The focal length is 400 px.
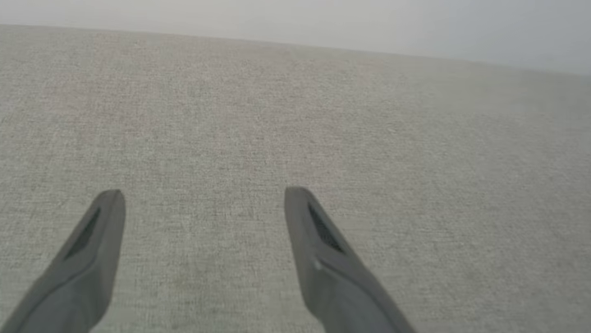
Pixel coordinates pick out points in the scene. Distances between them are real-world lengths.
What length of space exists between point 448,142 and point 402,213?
8.7 centimetres

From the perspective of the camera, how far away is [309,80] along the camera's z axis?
0.330 metres

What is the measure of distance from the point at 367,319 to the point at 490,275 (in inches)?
6.56

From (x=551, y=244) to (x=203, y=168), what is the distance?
191 mm

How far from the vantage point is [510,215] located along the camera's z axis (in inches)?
9.85

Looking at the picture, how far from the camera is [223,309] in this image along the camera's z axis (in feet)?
0.542

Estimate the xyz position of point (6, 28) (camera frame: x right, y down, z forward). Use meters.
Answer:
(-0.271, -0.132, 0.330)

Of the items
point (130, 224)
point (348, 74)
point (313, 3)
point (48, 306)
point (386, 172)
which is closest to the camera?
point (48, 306)

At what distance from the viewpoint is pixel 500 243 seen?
0.232 m

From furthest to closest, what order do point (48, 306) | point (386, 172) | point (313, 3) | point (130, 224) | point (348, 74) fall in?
1. point (313, 3)
2. point (348, 74)
3. point (386, 172)
4. point (130, 224)
5. point (48, 306)

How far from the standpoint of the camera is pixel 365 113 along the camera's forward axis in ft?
0.989

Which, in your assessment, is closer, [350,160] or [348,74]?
[350,160]

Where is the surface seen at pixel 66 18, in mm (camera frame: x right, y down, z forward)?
(-303, -199, 484)

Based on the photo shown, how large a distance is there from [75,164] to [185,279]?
0.307 ft

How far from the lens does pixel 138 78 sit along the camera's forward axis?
28.1 cm

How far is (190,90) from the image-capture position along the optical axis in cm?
28.1

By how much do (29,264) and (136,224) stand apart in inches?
1.97

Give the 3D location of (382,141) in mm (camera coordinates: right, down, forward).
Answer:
(55, -16, 276)

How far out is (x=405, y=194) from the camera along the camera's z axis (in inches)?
9.52

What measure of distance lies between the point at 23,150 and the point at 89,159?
0.039m

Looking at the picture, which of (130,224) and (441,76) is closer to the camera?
(130,224)

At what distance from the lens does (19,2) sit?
18.01 inches
